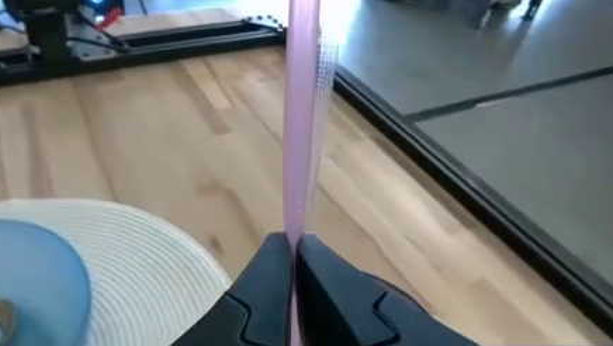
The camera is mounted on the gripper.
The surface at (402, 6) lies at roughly 343.9 centimeters from the camera.
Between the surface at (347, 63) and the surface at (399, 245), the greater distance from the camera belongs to the surface at (347, 63).
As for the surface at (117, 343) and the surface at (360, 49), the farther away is the surface at (360, 49).
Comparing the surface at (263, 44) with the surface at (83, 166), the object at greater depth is the surface at (263, 44).
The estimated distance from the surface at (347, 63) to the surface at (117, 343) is 245.1 centimeters.
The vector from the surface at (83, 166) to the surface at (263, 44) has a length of 38.9 centimeters.
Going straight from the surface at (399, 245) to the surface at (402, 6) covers 328.6 centimeters.
